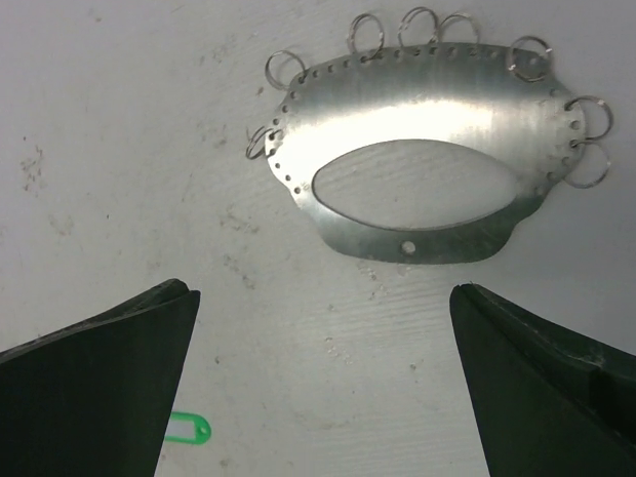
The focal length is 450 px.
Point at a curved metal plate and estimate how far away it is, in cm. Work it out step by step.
Location: (437, 91)
Endpoints: (267, 153), (581, 153)
Size in the image = 581 - 267 = 314 px
True size ≈ 17.3 cm
Distance from the camera = focal length * true size / size in the image = 450 * 17.3 / 314 = 24.8 cm
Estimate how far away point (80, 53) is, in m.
0.310
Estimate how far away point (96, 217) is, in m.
0.329
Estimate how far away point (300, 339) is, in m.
0.291
